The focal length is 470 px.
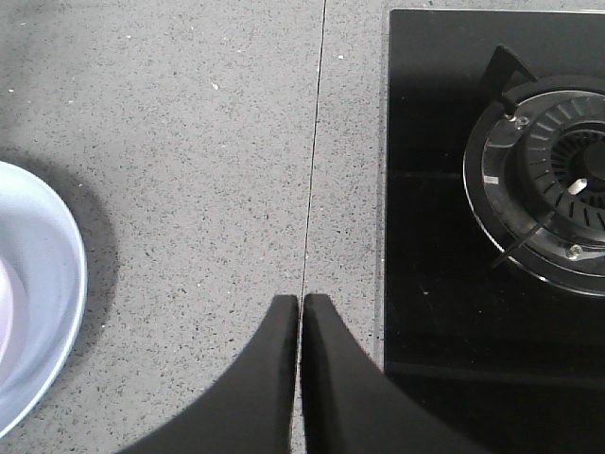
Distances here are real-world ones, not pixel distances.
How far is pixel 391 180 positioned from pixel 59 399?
28.9 centimetres

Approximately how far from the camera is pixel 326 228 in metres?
0.363

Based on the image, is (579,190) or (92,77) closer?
(579,190)

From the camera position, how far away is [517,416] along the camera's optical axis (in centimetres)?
29.8

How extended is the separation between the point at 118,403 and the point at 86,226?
13.9 centimetres

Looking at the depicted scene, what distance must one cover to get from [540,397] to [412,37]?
31.1 cm

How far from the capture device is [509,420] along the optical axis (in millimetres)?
297

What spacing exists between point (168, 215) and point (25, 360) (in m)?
0.140

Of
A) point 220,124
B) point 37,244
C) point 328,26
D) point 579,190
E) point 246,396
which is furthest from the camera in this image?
point 328,26

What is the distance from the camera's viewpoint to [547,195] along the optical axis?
0.319 metres

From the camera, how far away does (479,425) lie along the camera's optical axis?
0.297 meters

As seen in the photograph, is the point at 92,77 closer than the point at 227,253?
No

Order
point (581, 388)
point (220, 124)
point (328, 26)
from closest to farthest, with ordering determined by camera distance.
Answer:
point (581, 388) → point (220, 124) → point (328, 26)

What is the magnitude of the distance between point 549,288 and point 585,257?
3.2 cm

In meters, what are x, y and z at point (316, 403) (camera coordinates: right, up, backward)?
(0.002, -0.034, -0.084)

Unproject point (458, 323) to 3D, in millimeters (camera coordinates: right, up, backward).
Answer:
(108, -78, -323)

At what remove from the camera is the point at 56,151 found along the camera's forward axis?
40.2cm

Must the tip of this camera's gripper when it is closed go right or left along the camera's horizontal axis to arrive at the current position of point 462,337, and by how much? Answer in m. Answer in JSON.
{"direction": "right", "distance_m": 0.109}

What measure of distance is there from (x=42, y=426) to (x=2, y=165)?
0.642 ft

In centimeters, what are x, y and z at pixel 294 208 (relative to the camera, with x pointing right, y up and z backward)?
(-0.6, 0.2, -37.1)

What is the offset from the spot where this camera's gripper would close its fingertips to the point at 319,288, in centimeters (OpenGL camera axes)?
(1.3, -2.7, -22.4)

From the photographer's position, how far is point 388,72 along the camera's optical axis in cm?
41.8

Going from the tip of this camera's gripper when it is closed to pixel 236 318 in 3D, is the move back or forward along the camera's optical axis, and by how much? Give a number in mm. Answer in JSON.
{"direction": "forward", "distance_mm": 219}

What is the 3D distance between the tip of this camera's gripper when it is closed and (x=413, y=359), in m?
0.220

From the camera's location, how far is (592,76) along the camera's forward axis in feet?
1.296

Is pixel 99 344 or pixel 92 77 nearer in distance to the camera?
pixel 99 344

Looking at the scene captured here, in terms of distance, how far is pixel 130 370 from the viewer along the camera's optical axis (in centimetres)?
33.0
